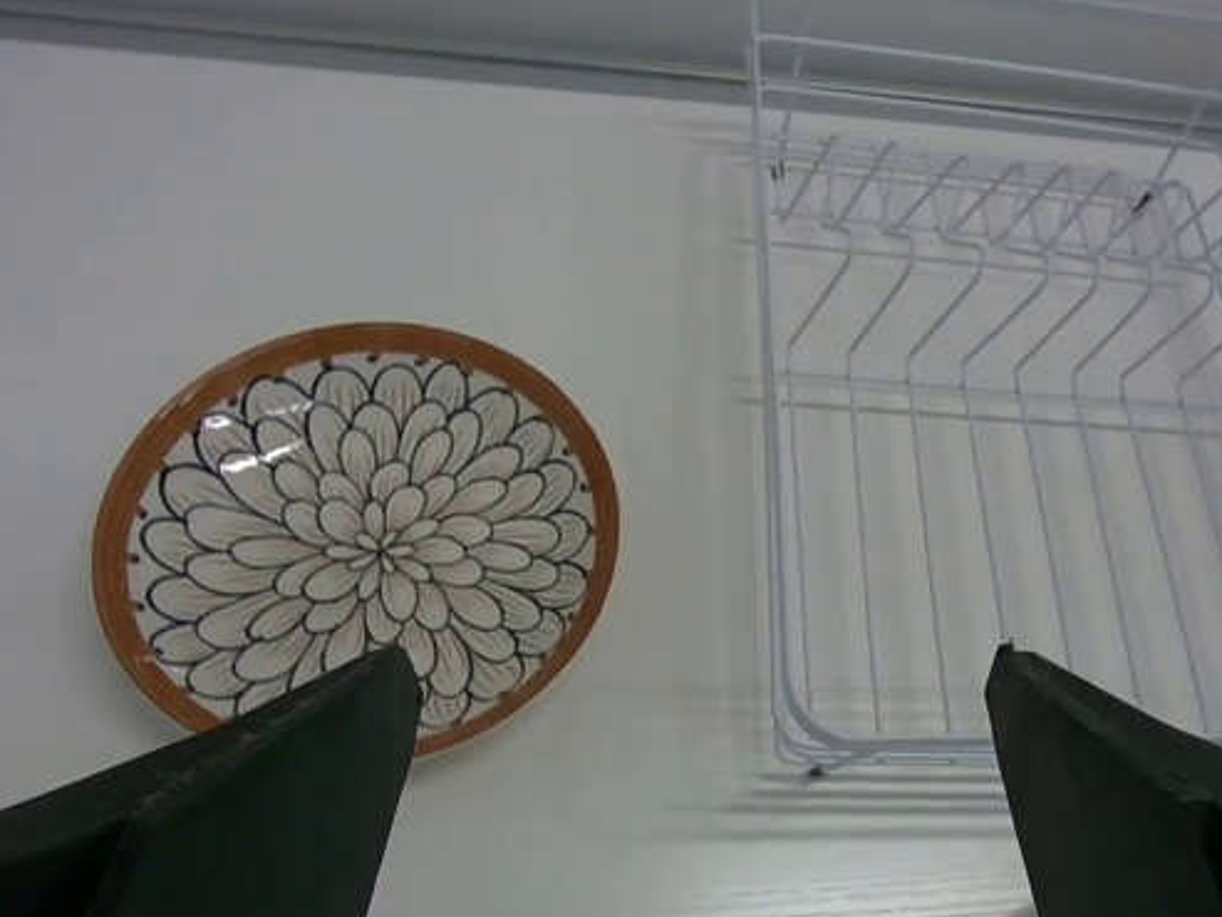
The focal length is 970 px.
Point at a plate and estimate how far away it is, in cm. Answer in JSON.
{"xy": [370, 484], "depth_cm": 43.1}
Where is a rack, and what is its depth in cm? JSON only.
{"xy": [1091, 422], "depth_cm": 52.5}
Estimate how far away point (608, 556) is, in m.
0.414
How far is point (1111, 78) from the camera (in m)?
0.615
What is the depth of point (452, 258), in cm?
51.0
